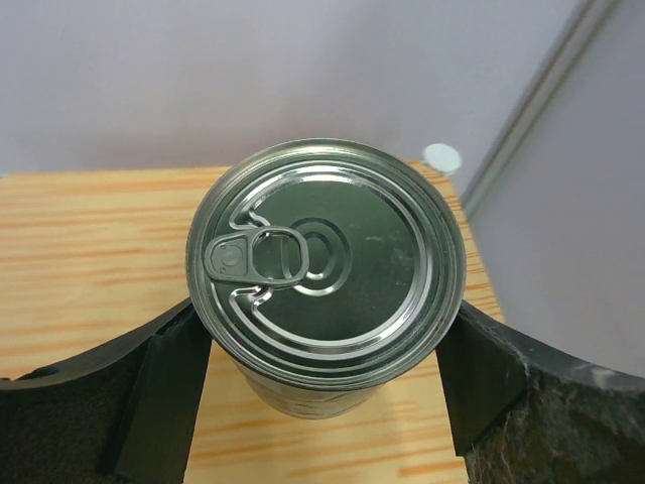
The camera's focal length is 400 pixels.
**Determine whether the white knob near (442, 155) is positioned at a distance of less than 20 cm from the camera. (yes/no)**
No.

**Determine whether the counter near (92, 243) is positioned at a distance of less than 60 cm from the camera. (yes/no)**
Yes.

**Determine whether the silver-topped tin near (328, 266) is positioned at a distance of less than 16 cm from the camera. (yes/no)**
Yes.

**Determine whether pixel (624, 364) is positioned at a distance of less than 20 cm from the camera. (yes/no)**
No.

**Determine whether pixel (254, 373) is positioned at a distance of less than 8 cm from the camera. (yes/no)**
No.

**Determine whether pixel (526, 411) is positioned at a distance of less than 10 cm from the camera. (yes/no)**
Yes.

